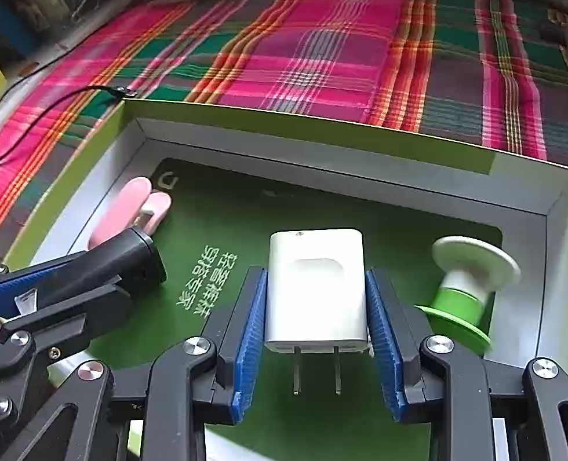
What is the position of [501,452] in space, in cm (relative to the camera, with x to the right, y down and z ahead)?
(7.3, 8.2, 9.1)

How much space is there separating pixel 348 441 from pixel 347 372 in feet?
0.090

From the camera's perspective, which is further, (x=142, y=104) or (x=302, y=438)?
(x=142, y=104)

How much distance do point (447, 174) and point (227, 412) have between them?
123mm

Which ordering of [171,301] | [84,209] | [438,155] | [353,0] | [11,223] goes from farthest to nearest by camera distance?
1. [353,0]
2. [11,223]
3. [84,209]
4. [171,301]
5. [438,155]

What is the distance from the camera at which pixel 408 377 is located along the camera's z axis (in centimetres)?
7.3

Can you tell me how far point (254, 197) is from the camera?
17.6 cm

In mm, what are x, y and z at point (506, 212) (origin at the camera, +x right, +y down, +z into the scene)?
(99, -6, 137)

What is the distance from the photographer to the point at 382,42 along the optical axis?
225 mm

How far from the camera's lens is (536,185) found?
0.393 ft

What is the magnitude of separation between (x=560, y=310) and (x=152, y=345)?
0.166 m

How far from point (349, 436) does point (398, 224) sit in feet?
0.300

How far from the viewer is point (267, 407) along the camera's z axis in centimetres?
12.5

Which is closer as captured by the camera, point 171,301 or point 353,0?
point 171,301

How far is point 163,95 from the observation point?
0.794 ft

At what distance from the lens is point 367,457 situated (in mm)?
108

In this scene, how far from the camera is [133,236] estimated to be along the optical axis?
0.142m
